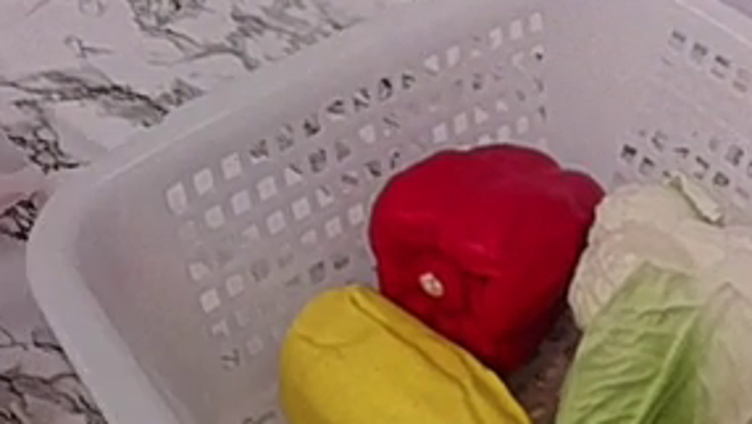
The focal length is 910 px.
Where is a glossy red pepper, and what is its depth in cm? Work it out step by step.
Position in the image: (479, 230)
Edges: (382, 193), (566, 285)
Span in pixels = √((566 − 382)² + (285 − 193)²) = 206 px
Real span ≈ 6.8 cm
Distance = focal length × real span / span in pixels = 910 × 6.8 / 206 = 30.0 cm
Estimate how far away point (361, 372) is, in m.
0.272
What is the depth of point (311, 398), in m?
0.278
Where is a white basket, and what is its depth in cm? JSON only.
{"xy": [188, 246], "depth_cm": 28.0}
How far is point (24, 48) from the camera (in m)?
0.463
